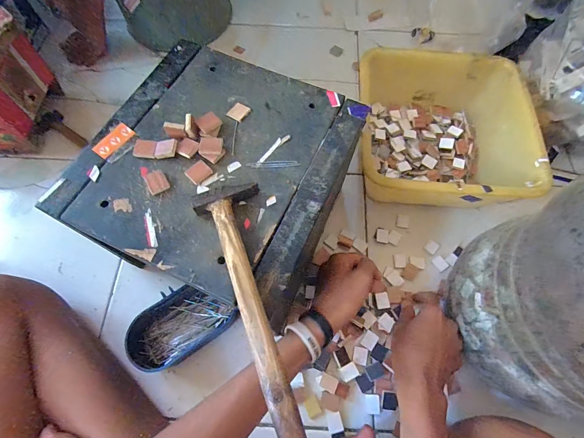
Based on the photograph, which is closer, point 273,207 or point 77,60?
point 273,207

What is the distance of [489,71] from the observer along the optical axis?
560 millimetres

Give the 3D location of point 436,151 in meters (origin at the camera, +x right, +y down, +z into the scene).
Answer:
(0.257, -0.121, 0.565)

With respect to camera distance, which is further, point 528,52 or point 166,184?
point 528,52

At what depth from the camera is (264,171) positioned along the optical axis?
13.71 inches

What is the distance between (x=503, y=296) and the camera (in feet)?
1.105

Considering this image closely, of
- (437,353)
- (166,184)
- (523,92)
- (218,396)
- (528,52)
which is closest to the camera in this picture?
(218,396)

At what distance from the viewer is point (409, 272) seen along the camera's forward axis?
50.6 cm

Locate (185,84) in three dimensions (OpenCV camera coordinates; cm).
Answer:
(-13.2, -16.7, 39.5)

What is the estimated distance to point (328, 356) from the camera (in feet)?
1.476

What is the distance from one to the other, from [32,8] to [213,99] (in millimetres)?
491

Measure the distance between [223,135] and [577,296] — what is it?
0.356 metres

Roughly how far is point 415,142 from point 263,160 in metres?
0.345

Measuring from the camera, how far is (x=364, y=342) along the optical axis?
0.460m

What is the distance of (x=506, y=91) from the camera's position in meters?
0.532

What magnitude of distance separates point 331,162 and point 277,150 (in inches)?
2.48

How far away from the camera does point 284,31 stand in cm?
76.1

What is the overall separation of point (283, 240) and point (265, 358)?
10.9 centimetres

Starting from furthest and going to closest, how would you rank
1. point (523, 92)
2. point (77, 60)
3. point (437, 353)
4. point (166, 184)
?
point (77, 60) > point (523, 92) > point (437, 353) > point (166, 184)

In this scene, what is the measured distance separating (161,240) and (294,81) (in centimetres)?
25.2

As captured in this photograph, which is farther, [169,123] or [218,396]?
[169,123]

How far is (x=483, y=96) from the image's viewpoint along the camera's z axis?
22.80 inches

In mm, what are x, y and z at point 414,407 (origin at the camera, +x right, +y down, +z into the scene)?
(130, 200, 337)
